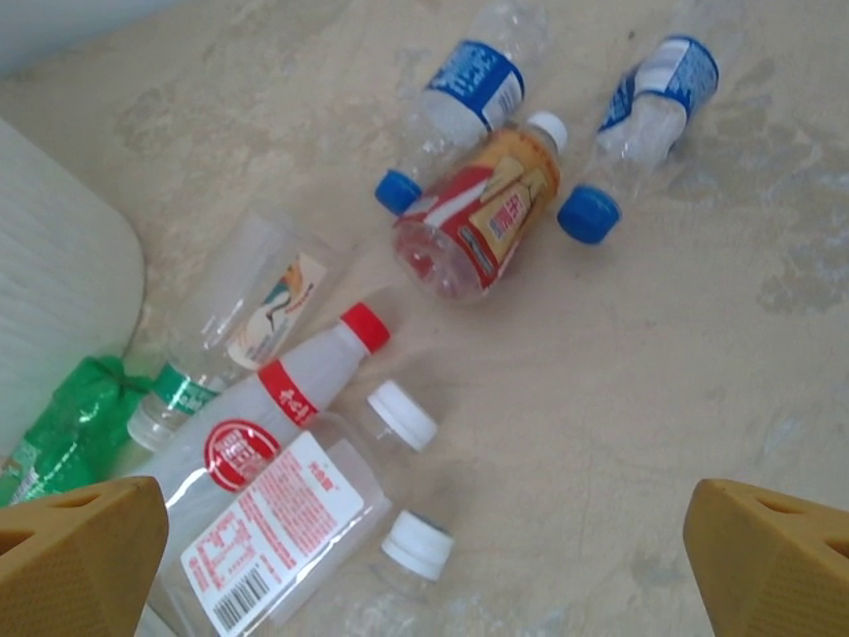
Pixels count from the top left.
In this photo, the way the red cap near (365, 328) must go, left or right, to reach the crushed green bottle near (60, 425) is left.
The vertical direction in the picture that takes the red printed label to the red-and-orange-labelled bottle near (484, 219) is up.
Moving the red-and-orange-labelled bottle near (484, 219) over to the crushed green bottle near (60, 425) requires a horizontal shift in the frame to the left.
